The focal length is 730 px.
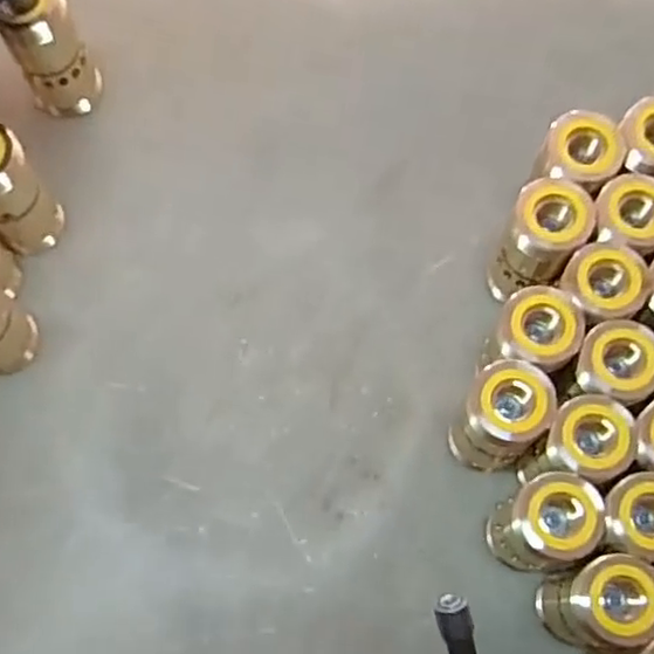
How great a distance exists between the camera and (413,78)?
49.9 centimetres

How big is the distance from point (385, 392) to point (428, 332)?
0.155 ft

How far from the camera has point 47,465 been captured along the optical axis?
402 mm

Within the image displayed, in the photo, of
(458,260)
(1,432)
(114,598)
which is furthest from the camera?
(458,260)

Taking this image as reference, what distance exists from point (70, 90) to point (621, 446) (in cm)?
39.5

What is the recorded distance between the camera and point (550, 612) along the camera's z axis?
35.9cm

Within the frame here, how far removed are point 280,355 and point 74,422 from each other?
0.405 ft

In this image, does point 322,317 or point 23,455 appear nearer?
point 23,455

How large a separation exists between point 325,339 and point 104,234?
0.499ft

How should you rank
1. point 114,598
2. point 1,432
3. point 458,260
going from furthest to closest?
point 458,260 → point 1,432 → point 114,598

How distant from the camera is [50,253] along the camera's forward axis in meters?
0.465

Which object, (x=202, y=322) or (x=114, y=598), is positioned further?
(x=202, y=322)

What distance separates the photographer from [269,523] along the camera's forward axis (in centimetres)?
39.2

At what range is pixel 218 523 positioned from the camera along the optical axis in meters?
0.392

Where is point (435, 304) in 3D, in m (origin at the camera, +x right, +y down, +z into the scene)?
(0.066, -0.010, 0.451)

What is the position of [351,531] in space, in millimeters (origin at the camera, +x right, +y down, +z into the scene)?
(13, 114, 389)

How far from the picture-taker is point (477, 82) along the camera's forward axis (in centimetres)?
49.8

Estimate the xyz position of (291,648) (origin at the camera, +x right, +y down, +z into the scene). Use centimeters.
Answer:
(-1.9, 17.0, 36.2)

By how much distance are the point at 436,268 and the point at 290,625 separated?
0.757 feet

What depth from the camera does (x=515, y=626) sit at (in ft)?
1.222

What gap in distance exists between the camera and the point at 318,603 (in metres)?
0.372

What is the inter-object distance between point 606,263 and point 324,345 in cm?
16.2
